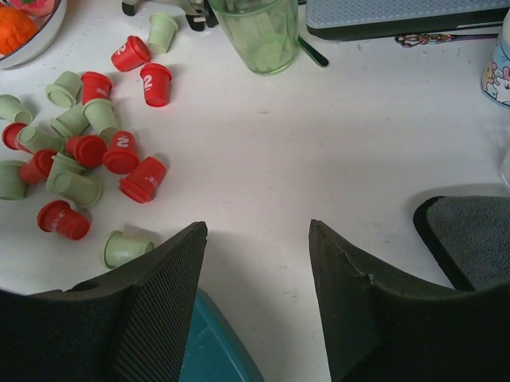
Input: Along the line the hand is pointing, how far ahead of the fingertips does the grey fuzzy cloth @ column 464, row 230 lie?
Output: About 33 millimeters
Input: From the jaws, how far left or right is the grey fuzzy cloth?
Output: Right 146 millimeters
